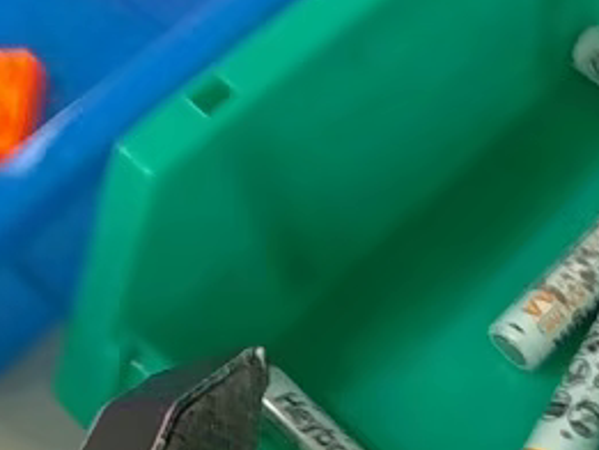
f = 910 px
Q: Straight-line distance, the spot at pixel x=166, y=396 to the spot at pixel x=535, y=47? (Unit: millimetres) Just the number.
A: 193
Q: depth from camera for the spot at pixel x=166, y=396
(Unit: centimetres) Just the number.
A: 7.8
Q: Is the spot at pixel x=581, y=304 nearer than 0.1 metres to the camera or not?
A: No
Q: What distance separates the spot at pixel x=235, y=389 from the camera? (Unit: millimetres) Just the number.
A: 87
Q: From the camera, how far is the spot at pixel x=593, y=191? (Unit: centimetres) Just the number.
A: 24.5
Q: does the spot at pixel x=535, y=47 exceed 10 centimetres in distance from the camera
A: Yes
